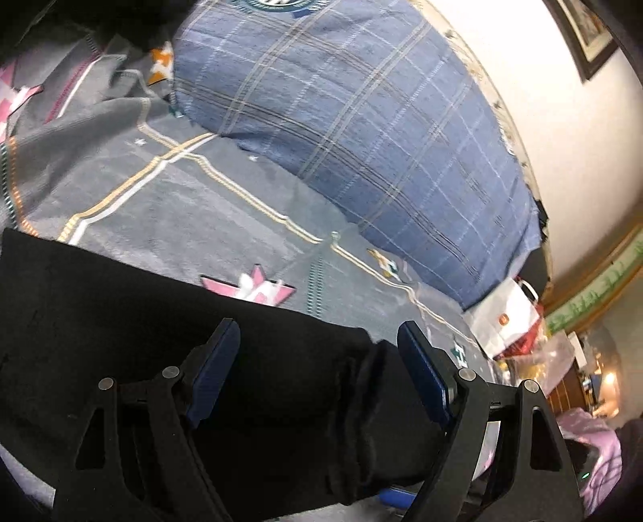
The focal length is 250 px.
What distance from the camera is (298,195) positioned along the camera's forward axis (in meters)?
0.335

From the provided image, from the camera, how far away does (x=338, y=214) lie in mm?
406

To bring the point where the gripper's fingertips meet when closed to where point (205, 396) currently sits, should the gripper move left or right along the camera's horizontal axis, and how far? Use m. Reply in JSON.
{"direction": "left", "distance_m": 0.041}

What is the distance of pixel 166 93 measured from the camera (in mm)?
254

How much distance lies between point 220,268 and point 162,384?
4.87 inches

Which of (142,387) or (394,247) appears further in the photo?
(394,247)

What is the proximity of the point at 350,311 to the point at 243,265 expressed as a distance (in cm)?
12.6

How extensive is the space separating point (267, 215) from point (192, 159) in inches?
4.39

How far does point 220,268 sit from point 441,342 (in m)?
0.389

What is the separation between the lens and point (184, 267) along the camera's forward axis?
159 millimetres

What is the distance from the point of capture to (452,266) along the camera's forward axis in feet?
1.852

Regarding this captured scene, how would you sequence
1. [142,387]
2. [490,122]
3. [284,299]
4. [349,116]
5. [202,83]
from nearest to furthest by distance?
[142,387] < [284,299] < [202,83] < [349,116] < [490,122]

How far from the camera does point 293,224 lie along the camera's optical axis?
0.284 metres

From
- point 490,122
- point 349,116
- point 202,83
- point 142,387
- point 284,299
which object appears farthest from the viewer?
point 490,122

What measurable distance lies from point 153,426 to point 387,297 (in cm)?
32.4

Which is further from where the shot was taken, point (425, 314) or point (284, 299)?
point (425, 314)

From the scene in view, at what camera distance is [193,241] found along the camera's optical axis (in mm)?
177

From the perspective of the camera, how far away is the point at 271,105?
0.312 m

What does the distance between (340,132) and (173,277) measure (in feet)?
1.083

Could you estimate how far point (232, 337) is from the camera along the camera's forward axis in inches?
4.37

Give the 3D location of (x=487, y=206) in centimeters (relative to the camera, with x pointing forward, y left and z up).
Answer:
(50.3, -42.3, 13.9)

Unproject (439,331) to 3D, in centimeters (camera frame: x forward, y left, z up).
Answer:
(40.9, -22.5, -12.9)

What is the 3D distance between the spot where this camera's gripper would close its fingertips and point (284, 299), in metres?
0.083

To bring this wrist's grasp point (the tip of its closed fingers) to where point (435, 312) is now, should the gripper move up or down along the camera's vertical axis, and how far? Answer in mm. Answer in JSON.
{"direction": "down", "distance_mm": 66}

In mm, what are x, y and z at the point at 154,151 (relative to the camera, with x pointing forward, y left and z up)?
(203, 175, 119)

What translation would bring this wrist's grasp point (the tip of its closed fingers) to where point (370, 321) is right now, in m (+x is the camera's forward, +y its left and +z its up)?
(0.145, -0.060, -0.033)
